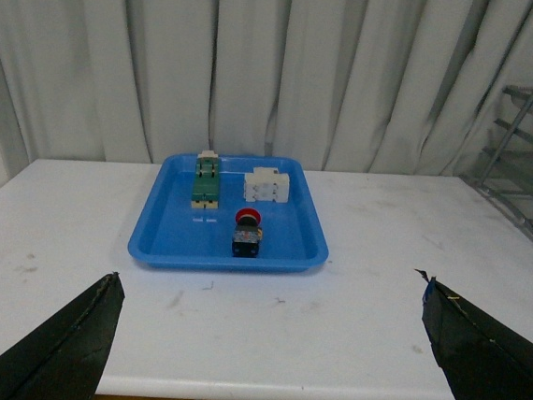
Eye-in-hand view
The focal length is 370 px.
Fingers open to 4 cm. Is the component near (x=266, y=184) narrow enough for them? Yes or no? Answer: No.
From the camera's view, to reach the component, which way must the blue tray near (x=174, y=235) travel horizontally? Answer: Right.
